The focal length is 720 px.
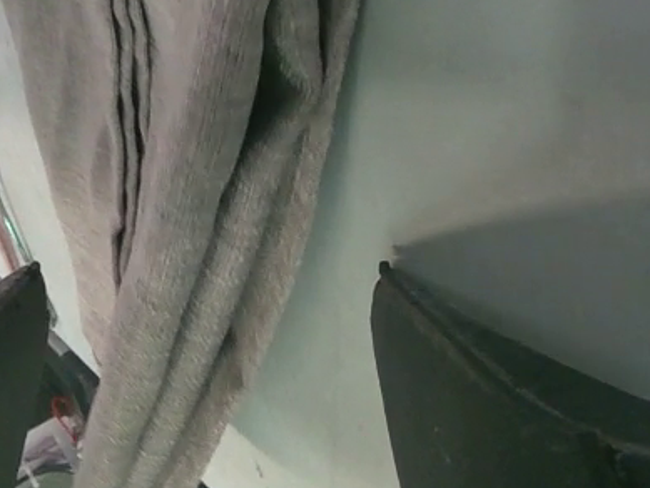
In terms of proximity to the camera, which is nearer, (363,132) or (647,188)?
(647,188)

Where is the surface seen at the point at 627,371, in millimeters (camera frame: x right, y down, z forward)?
(44, 19, 115)

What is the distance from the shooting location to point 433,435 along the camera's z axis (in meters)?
0.111

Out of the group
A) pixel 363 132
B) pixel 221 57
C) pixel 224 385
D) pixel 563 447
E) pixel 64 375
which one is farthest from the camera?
pixel 64 375

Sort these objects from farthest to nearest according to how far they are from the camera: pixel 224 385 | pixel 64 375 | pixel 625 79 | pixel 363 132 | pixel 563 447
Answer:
pixel 64 375 > pixel 224 385 > pixel 363 132 > pixel 625 79 > pixel 563 447

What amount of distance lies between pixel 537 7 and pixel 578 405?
0.050 metres

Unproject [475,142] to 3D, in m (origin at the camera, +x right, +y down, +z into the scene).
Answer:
(0.023, -0.016, 0.117)

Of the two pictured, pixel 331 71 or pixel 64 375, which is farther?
pixel 64 375

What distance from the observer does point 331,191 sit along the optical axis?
15.6 cm

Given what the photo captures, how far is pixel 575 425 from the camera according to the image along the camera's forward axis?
0.253 feet

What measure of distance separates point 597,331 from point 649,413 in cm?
3.4

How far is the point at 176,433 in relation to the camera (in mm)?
198

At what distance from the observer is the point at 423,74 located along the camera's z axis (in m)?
0.118

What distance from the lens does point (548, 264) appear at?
0.117 metres

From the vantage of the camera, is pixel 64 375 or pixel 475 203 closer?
pixel 475 203

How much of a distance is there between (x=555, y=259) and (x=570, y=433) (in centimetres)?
4.5

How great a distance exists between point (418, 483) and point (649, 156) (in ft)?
0.197

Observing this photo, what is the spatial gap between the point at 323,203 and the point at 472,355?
6.6 cm

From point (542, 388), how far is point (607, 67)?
1.58 inches

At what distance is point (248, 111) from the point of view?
0.128m

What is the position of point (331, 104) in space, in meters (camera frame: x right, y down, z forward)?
(0.001, -0.026, 0.133)

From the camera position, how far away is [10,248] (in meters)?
0.565

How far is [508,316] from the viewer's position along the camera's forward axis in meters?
0.130
